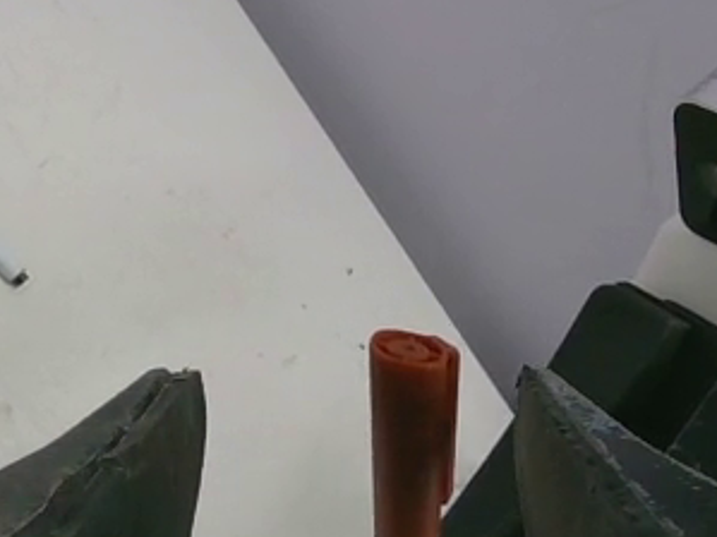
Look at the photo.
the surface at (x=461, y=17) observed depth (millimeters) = 748
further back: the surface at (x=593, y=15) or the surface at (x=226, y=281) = surface at (x=593, y=15)
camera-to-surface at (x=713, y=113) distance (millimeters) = 197
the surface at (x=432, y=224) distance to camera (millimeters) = 817
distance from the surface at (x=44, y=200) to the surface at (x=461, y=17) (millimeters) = 376
